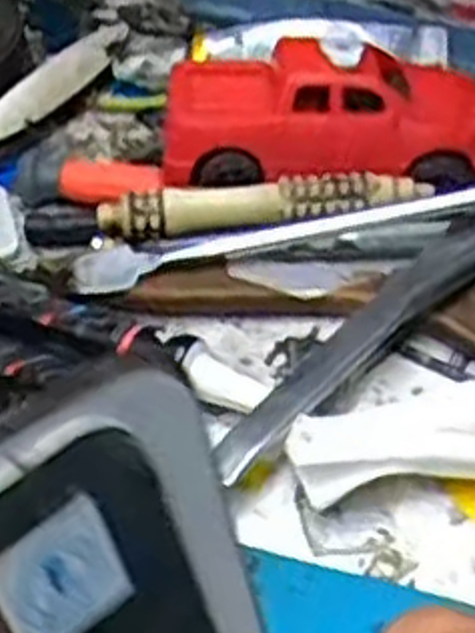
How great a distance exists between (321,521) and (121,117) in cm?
18.2

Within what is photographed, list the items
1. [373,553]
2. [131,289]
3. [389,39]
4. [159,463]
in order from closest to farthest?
[159,463]
[373,553]
[131,289]
[389,39]

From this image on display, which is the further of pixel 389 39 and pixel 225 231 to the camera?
pixel 389 39

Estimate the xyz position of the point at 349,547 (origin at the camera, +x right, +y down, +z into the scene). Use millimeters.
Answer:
(26, 54, 285)

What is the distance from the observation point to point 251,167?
35.9cm

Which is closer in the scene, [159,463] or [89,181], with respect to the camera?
[159,463]

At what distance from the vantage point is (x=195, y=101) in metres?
0.37

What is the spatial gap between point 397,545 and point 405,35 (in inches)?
7.71

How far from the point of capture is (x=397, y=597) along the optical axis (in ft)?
0.89

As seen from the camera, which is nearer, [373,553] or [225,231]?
[373,553]

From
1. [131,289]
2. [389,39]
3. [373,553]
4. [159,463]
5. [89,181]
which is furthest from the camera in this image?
[389,39]

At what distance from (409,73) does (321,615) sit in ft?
0.59

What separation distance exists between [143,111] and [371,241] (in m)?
0.10

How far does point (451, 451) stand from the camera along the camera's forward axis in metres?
0.29

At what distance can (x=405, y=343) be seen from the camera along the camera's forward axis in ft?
1.09

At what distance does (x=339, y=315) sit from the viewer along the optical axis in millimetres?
342

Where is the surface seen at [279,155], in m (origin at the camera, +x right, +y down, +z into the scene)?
(0.012, -0.045, 0.362)

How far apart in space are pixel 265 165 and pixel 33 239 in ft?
0.24

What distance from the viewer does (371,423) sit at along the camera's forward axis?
0.982 feet

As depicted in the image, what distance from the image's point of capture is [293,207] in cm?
35.3

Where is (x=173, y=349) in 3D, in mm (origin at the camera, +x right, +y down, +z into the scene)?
(-16, 9, 318)

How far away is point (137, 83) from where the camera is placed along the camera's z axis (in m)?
0.42
